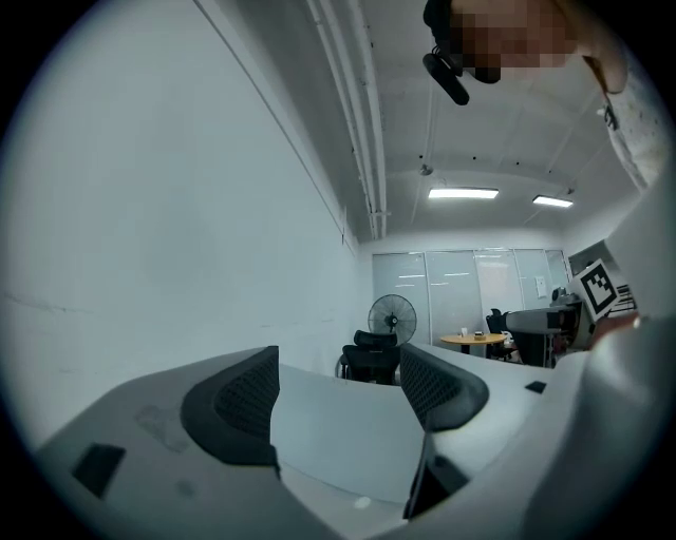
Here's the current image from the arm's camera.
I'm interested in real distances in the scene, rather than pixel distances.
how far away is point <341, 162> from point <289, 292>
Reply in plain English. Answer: Close to 223.5 centimetres.
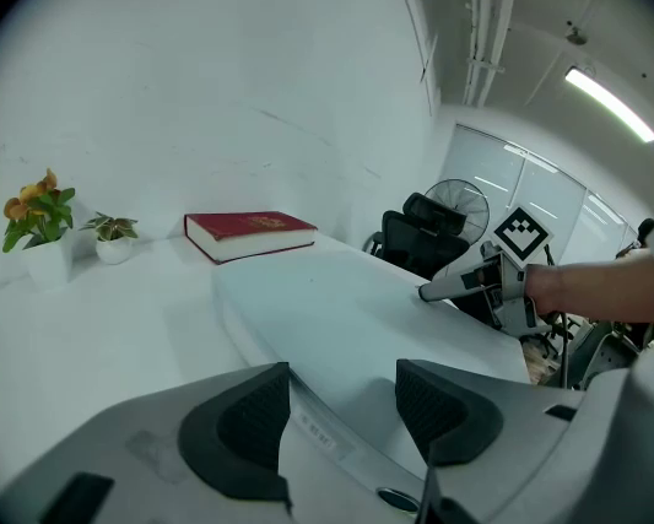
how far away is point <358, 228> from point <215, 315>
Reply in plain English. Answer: Close to 115.1 centimetres.
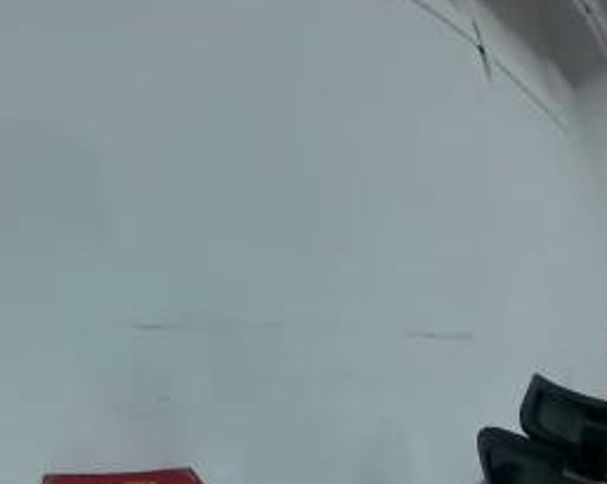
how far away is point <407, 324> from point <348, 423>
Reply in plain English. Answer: Close to 28.9 centimetres.
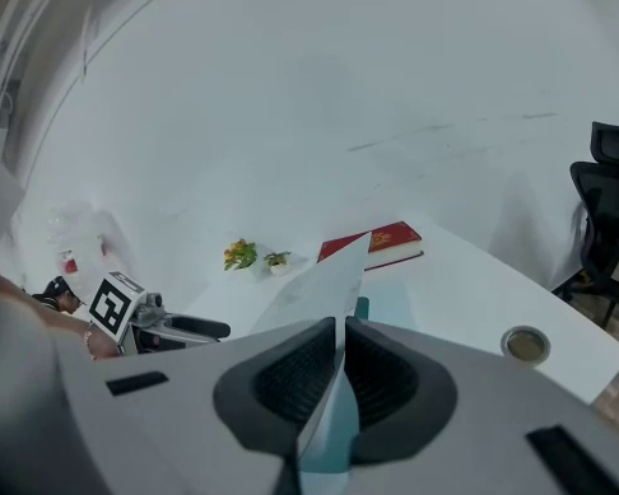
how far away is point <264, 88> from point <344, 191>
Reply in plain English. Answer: Close to 42.1 centimetres.
